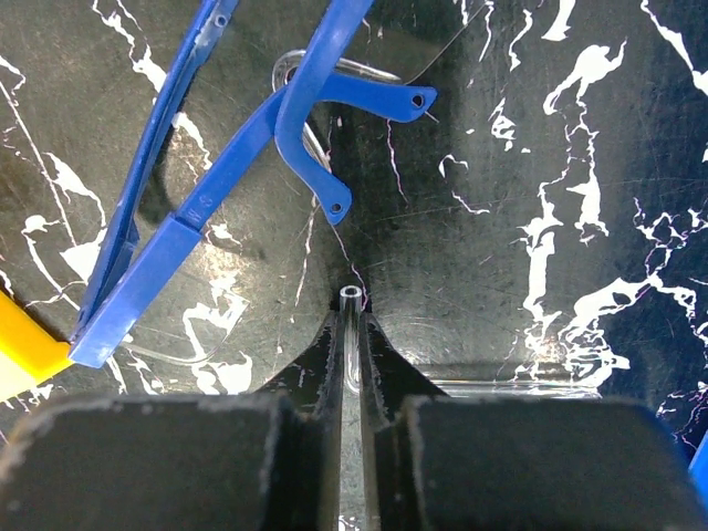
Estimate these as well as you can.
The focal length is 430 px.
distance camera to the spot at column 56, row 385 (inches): 6.4
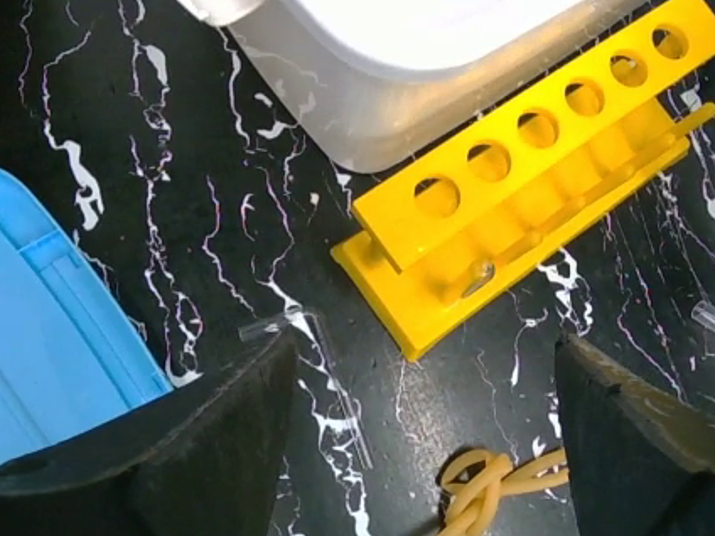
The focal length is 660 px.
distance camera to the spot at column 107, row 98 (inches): 15.4
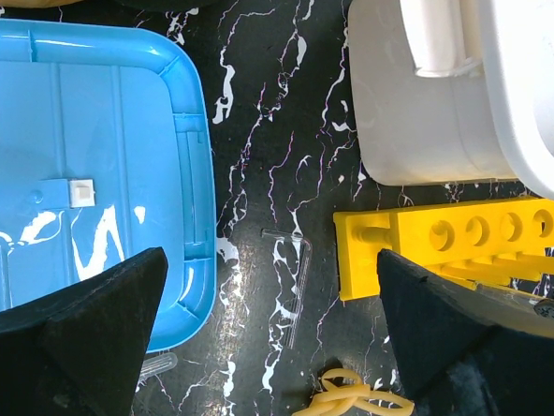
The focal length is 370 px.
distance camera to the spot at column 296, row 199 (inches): 12.7
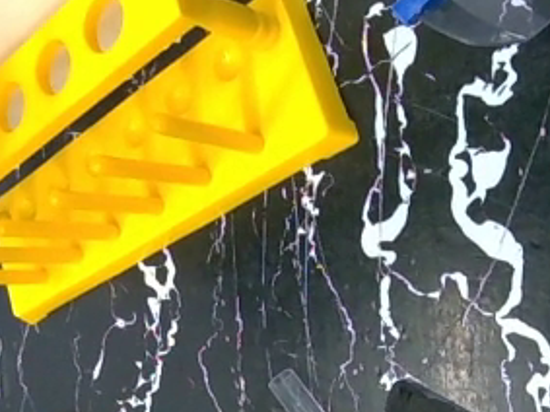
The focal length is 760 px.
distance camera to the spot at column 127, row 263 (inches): 15.5
